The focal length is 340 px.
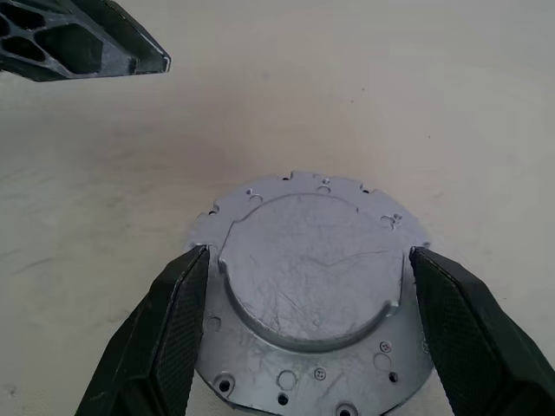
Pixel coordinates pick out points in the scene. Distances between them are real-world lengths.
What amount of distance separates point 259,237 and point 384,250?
0.038 metres

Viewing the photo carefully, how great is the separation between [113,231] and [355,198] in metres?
0.116

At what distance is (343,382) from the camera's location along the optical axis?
8.2 cm

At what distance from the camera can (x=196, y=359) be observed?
3.38 inches

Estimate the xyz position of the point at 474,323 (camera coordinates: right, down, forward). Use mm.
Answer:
(42, 24, 70)

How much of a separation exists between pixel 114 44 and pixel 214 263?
2.73 inches

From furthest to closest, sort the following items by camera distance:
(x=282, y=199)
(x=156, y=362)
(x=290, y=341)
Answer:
(x=282, y=199), (x=290, y=341), (x=156, y=362)

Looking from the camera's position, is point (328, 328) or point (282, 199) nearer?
point (328, 328)

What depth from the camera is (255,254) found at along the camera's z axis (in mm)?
103

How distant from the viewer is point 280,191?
12.1cm

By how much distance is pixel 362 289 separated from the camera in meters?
0.095

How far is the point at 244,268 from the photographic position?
9.9cm

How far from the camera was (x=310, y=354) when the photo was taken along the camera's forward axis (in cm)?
8.7

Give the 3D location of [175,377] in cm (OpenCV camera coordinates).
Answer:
(-2.0, 3.5, 7.0)

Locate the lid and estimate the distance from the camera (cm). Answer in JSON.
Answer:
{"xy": [317, 286], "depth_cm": 9.5}

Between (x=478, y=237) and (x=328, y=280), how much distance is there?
9.2cm

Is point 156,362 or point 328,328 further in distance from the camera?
point 328,328

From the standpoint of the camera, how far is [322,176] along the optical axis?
12.6 cm
